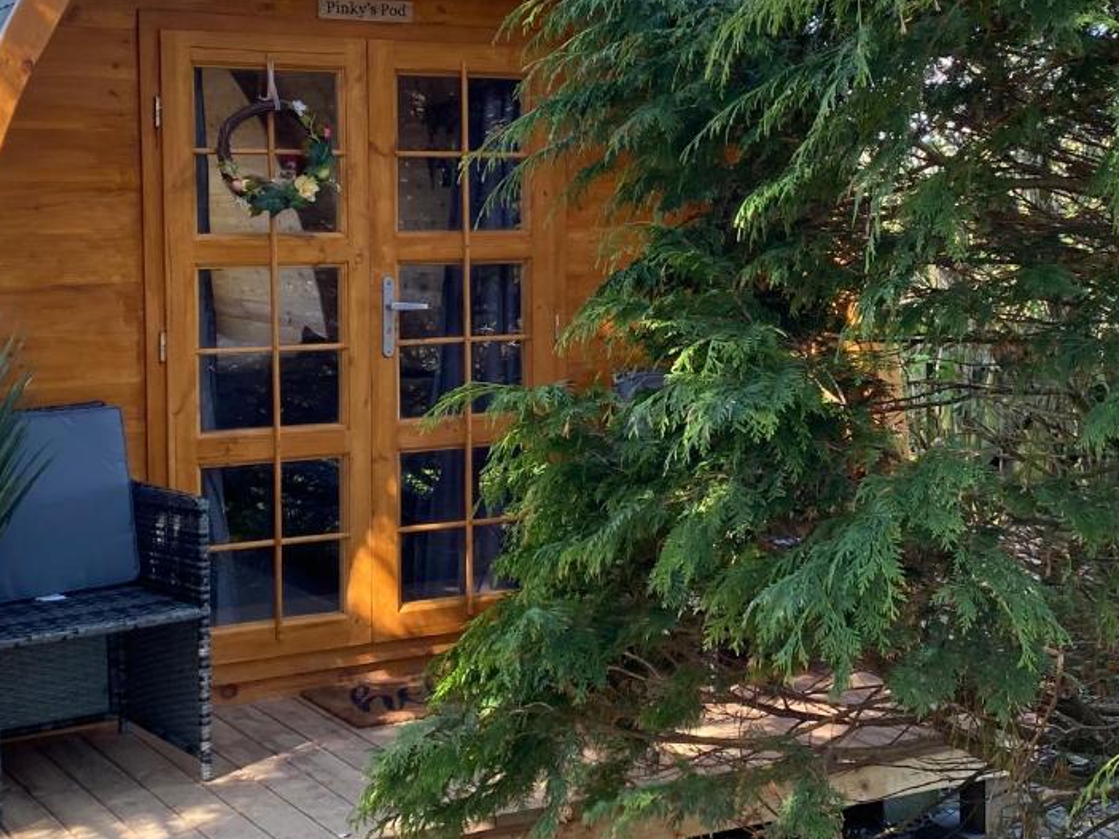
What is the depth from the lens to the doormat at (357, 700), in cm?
494.1
